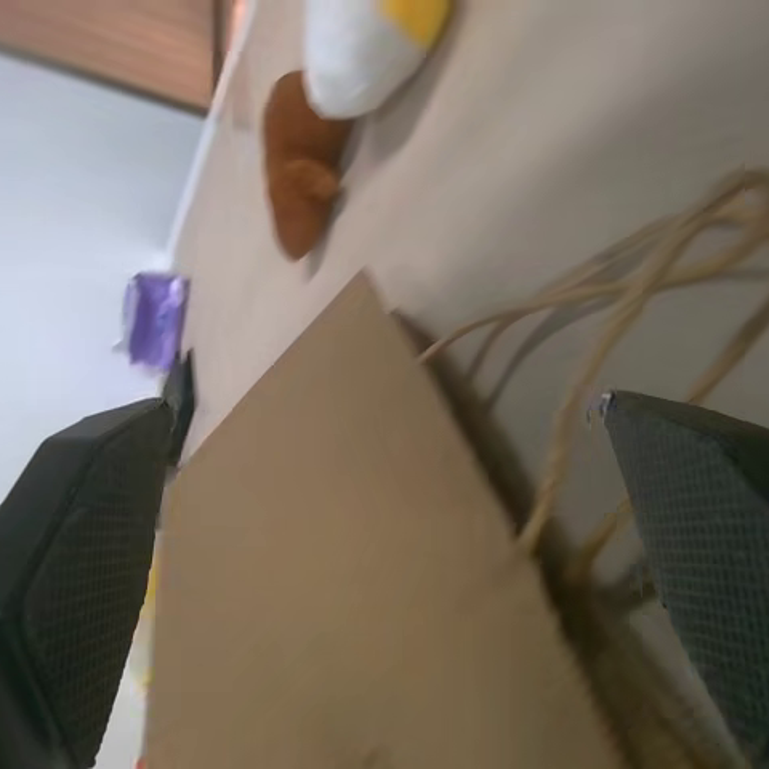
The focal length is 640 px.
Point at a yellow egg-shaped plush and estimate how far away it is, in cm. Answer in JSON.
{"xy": [364, 47], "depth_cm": 27.0}
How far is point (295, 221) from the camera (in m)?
0.362
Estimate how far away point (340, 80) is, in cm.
28.4
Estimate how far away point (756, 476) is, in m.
0.068
